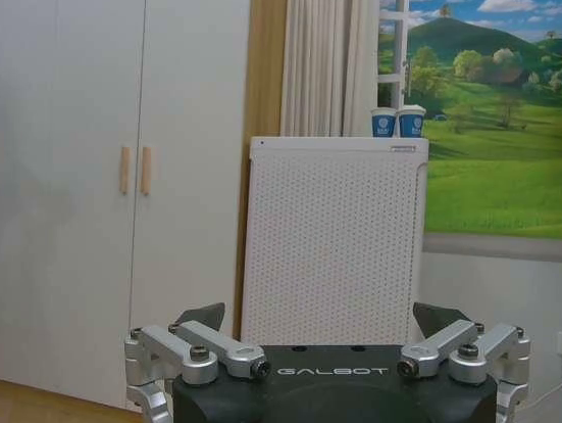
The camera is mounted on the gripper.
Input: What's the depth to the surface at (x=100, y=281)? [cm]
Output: 147.3 cm from the camera.
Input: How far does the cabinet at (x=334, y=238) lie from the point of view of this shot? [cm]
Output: Depth: 122.0 cm.
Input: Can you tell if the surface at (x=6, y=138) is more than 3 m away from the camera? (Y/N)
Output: N.
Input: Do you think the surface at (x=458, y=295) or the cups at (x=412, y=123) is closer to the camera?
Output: That's the cups at (x=412, y=123).
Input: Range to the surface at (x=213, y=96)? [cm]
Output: Maybe 133.1 cm.
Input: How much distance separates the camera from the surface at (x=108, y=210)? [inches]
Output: The depth is 57.5 in.
